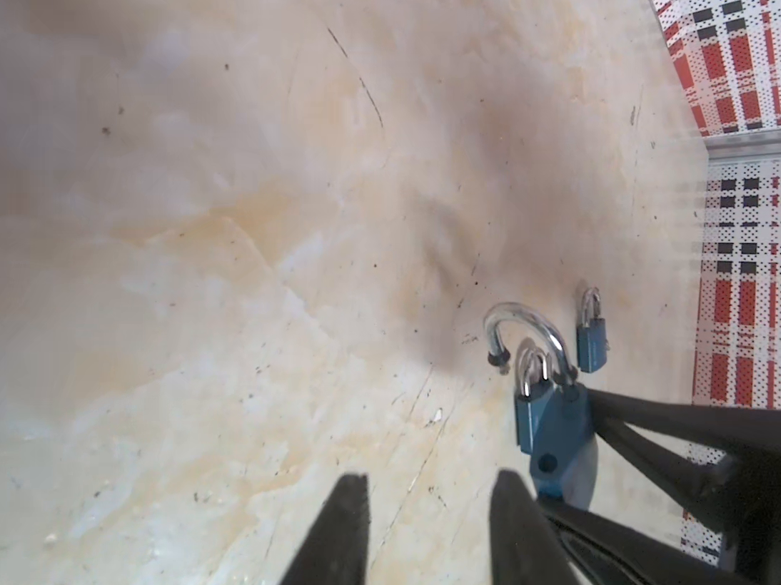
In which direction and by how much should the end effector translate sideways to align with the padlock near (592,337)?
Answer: 14 centimeters right
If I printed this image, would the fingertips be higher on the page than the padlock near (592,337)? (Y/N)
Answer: N
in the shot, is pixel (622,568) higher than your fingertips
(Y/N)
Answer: N
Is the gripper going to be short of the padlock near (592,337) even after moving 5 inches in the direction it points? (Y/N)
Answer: Y
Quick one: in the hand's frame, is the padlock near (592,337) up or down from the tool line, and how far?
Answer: 17 centimeters down
